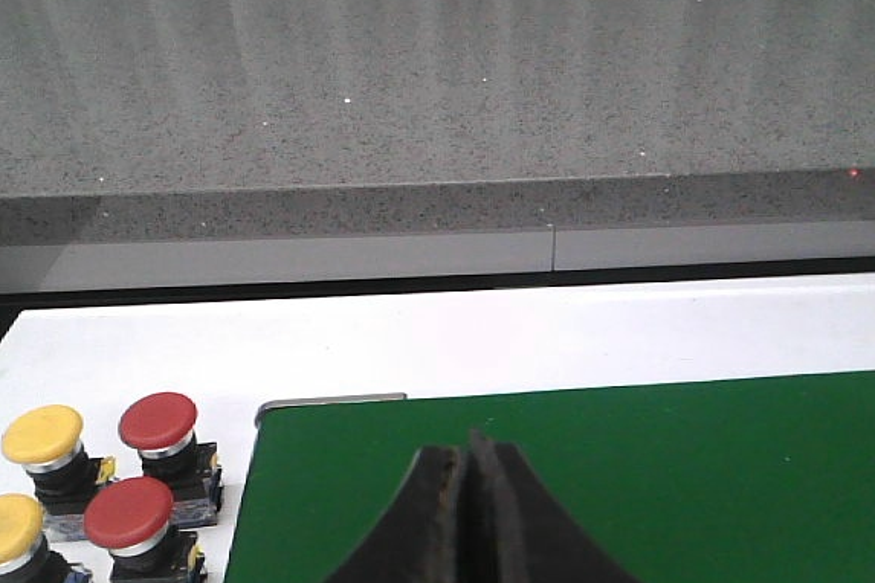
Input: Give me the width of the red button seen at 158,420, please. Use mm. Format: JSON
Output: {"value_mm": 37}
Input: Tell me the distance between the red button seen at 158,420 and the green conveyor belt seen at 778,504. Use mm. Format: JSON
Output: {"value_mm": 302}
